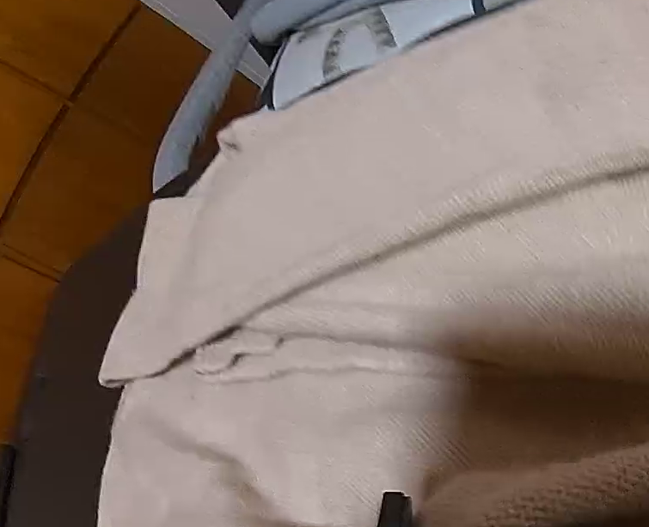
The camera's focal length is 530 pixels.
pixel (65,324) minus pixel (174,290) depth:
15.3 inches
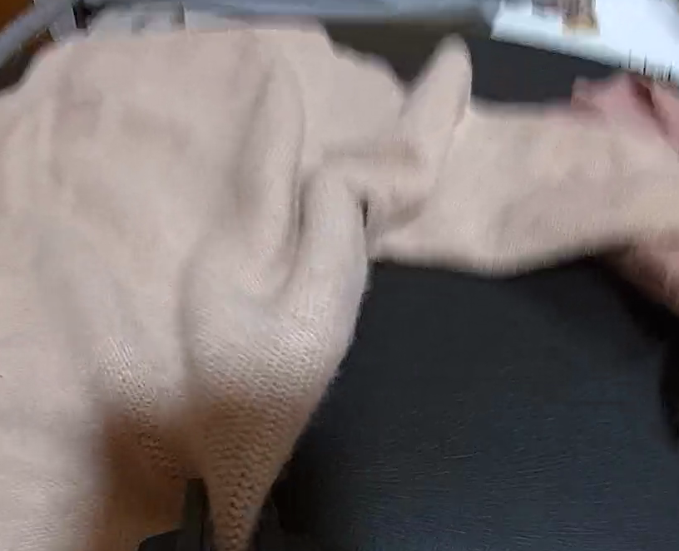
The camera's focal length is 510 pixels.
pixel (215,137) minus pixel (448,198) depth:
1.8 inches
